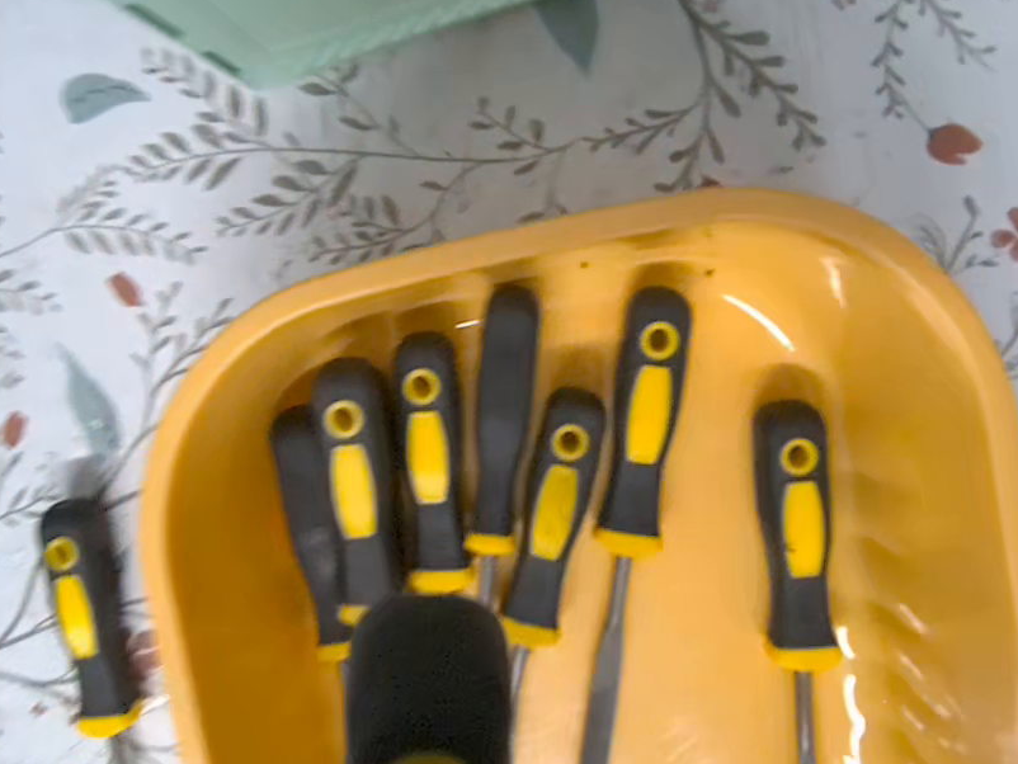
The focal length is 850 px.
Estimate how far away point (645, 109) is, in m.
0.217
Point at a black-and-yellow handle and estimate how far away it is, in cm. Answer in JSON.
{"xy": [562, 471], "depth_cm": 21.0}
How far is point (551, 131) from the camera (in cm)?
22.0
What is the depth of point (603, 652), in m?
0.227
